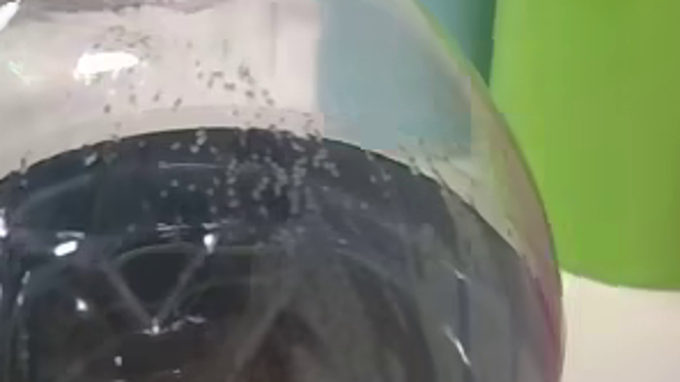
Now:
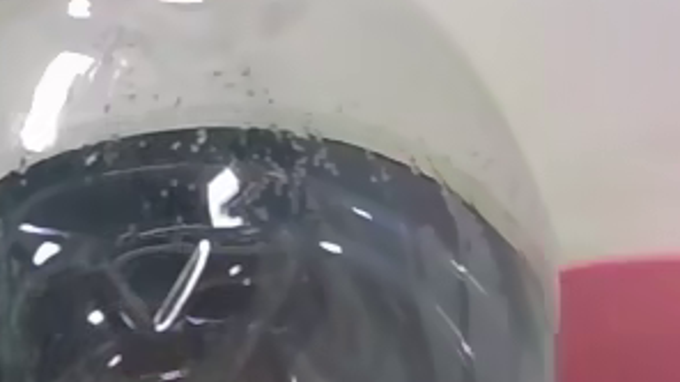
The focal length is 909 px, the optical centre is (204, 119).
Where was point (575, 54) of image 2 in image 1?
out of view
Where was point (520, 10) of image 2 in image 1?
out of view
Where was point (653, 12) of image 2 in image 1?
out of view
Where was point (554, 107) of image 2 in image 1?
out of view
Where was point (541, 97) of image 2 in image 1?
out of view
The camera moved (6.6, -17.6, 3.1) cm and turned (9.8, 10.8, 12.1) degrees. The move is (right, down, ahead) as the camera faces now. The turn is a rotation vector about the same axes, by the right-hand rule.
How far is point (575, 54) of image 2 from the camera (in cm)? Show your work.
Same point in image 1: out of view, so can't triangulate
Estimated depth: about 41.9 cm
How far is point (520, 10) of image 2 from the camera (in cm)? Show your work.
Same point in image 1: out of view, so can't triangulate
Estimated depth: about 43.4 cm
